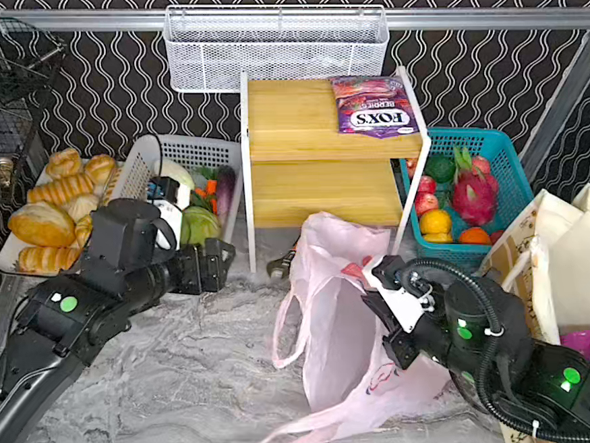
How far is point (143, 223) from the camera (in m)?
0.52
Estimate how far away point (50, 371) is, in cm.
44.7
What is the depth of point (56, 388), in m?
0.46
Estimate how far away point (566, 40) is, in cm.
100.4
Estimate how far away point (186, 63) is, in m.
0.88
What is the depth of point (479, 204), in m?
1.06
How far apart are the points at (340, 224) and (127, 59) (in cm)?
57.7
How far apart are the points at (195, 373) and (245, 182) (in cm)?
36.1
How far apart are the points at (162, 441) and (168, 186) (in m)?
0.47
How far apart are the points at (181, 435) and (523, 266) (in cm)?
61.1
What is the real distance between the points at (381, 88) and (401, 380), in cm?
47.3
